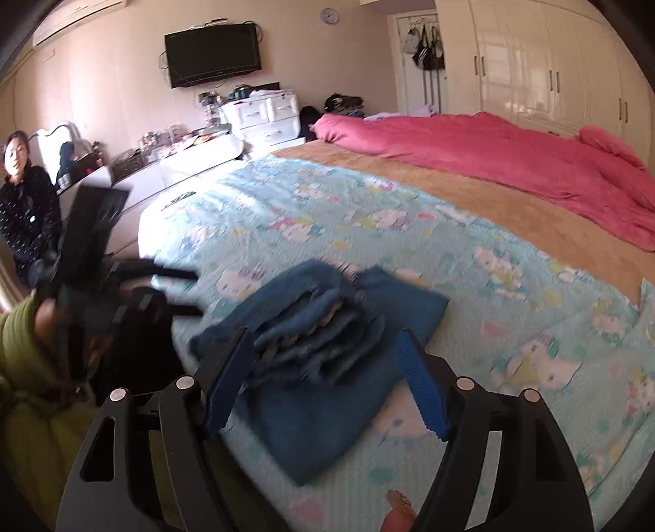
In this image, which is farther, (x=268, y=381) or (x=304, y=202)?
(x=304, y=202)

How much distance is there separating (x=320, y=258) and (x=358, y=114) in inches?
96.14

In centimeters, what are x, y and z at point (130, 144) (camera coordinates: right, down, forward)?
(-138.9, -89.4, 122.2)

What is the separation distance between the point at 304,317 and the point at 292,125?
1.963m

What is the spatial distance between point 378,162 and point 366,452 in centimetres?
79.6

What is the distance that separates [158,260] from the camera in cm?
46.9

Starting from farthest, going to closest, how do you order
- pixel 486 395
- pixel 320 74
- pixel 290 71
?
pixel 320 74 > pixel 290 71 > pixel 486 395

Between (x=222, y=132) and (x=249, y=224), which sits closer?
(x=249, y=224)

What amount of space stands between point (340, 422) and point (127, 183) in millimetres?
1657

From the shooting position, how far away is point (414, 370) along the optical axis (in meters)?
0.094

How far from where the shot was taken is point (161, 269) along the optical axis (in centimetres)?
23.2

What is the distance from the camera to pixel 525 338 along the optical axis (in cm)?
21.5

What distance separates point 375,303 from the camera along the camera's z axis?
26.6cm

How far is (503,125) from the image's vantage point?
2.467 ft

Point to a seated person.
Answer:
(24,204)

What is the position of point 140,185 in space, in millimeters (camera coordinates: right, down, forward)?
(-1134, -517, 1174)

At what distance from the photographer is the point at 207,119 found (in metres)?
1.520

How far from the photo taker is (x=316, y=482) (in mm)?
144
